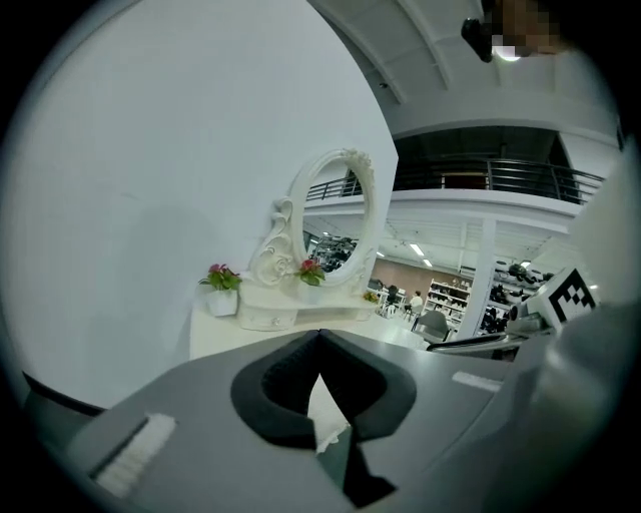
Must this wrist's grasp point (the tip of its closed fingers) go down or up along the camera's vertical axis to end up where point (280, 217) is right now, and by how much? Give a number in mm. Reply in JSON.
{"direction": "up", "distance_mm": 180}

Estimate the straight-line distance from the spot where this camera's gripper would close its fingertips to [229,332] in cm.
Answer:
35.0

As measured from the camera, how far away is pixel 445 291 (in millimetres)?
4954

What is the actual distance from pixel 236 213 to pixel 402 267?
5.796m

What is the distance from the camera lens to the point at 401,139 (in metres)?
3.233

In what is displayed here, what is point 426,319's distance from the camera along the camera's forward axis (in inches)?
72.39

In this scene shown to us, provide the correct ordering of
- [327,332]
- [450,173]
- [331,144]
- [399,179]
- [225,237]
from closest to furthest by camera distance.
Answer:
[327,332]
[225,237]
[331,144]
[450,173]
[399,179]

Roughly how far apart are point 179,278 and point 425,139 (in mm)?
5079

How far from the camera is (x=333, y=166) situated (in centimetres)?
60.7

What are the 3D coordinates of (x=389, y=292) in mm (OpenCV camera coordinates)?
(2470, 1300, 5074)

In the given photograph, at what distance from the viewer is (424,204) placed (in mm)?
2408

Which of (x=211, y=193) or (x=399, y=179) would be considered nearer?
(x=211, y=193)

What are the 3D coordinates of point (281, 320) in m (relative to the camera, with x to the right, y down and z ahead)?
(-0.112, 0.188, 0.415)

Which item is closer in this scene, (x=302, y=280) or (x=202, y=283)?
(x=202, y=283)

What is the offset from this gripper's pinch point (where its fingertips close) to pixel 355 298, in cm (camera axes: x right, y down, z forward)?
(19.0, 18.7, 72.1)

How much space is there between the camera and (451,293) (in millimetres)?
4804

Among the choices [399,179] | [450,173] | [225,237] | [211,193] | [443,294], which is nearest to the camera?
[211,193]

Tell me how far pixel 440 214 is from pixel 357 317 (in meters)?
2.809

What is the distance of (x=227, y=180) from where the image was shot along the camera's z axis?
387 millimetres

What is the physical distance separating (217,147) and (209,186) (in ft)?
0.405

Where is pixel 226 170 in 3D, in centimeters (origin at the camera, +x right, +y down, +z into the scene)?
(-28.1, -25.7, 37.8)

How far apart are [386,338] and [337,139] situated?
96.0 cm

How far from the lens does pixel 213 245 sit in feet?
1.308

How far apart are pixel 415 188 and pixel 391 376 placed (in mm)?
3700

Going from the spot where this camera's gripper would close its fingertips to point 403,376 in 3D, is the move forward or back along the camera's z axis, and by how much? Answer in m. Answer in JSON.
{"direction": "back", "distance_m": 0.064}

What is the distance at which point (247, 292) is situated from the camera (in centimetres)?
41.3

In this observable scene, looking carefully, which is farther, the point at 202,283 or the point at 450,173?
the point at 450,173
